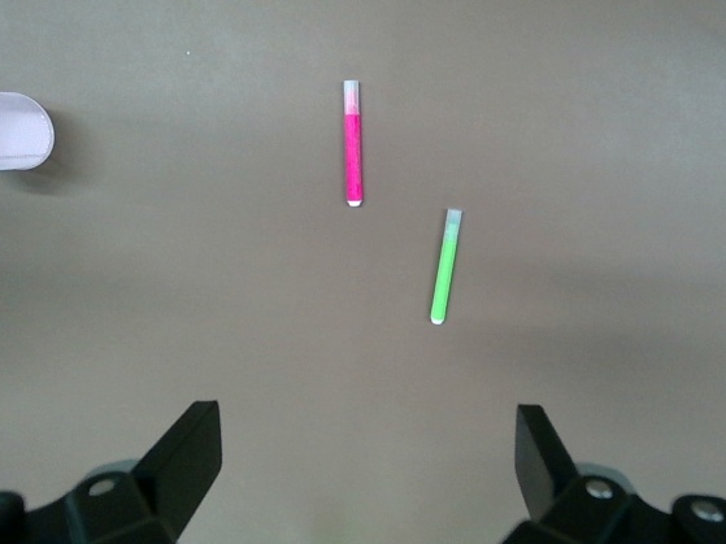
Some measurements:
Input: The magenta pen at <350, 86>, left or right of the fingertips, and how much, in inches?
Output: Probably 1.8 in left.
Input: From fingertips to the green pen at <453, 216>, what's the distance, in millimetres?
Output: I estimate 406 mm.
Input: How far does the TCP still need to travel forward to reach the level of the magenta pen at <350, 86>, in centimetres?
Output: That'd be 39.1 cm.
